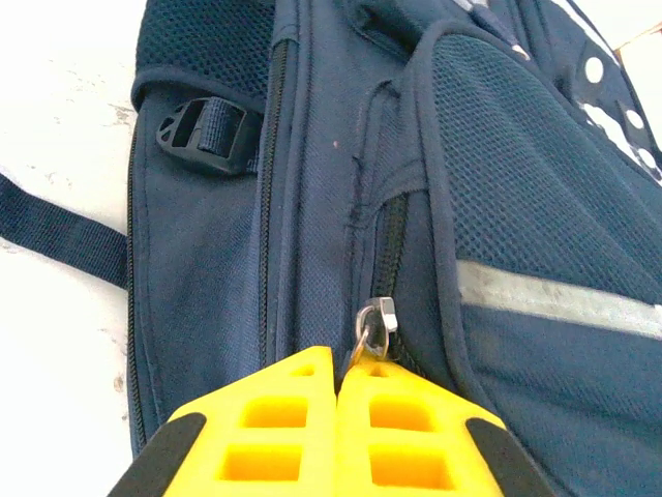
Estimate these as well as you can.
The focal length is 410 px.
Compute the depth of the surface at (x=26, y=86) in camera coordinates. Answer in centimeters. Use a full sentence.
The z-distance from the camera to the surface at (x=26, y=86) is 19.5cm.
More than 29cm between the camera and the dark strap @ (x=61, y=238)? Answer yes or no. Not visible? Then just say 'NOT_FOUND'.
No.
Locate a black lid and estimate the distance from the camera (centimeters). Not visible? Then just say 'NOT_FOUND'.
NOT_FOUND
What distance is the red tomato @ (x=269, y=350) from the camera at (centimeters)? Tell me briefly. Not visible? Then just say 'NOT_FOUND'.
NOT_FOUND
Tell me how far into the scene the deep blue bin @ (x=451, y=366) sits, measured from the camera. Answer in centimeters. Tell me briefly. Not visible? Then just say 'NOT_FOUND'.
NOT_FOUND
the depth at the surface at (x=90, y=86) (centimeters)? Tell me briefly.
The scene depth at the surface at (x=90, y=86) is 20.9cm.
